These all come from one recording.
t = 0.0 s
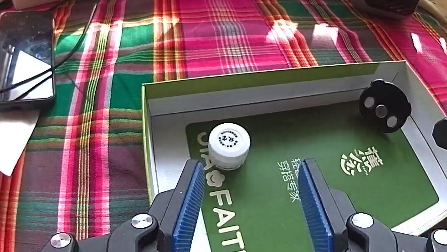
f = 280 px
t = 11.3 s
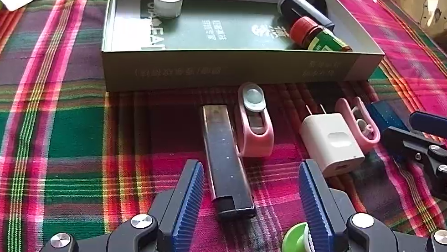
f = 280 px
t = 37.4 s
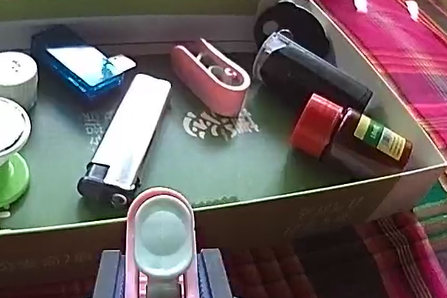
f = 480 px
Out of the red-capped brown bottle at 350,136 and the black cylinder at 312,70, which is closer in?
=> The red-capped brown bottle.
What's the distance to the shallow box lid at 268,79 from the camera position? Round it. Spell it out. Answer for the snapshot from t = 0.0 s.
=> Twenty-one centimetres.
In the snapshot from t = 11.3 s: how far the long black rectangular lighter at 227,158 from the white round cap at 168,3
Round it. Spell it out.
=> Sixteen centimetres.
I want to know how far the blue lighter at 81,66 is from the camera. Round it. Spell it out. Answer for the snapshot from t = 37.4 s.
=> Twenty-three centimetres.
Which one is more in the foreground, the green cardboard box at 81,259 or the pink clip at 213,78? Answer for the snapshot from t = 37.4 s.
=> The green cardboard box.
